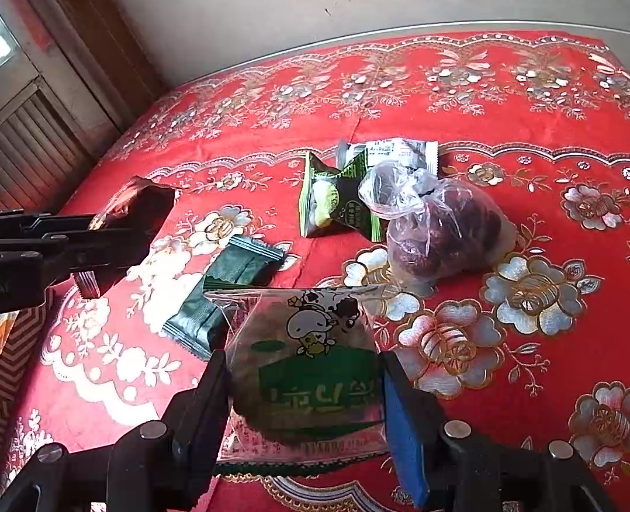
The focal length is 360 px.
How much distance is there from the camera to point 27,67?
0.448m

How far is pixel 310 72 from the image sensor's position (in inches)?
18.85

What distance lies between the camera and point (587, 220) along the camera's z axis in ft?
0.639

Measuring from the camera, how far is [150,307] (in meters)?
0.281

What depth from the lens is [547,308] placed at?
0.566 ft

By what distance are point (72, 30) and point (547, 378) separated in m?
0.878

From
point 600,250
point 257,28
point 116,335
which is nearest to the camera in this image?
point 600,250

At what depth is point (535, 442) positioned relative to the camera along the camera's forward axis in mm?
135

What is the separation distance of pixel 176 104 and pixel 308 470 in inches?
26.70

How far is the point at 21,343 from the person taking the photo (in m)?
0.292

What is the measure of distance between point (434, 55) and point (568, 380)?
1.368ft

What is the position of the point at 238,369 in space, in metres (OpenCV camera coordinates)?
(-0.023, 0.034, 0.102)

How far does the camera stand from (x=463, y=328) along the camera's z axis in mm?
187

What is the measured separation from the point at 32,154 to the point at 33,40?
24.1cm

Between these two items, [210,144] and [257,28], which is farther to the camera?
[257,28]

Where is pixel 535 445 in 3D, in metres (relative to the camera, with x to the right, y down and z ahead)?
(0.109, 0.091, 0.134)

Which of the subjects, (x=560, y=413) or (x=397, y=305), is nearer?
(x=560, y=413)
